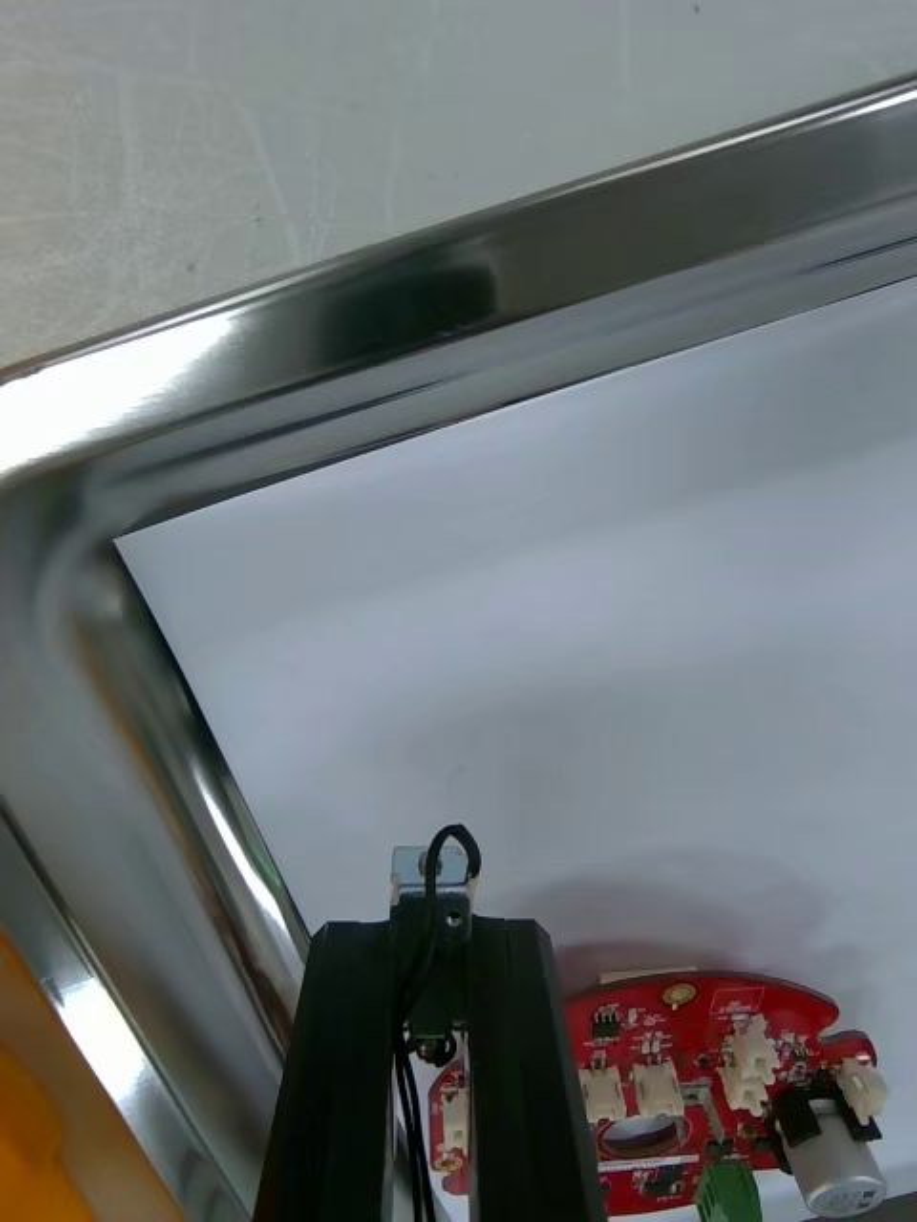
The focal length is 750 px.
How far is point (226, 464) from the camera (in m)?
0.111
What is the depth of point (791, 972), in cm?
15.6
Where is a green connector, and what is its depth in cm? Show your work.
Position in the image: (721, 1190)
Opposite edges: (698, 1192), (757, 1192)
Size in the image = 757 - 698 = 59 px
Actual size ≈ 1.3 cm
Distance = focal length · actual size / size in the image = 750 · 1.3 / 59 = 16.5 cm
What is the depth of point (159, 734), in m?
0.125
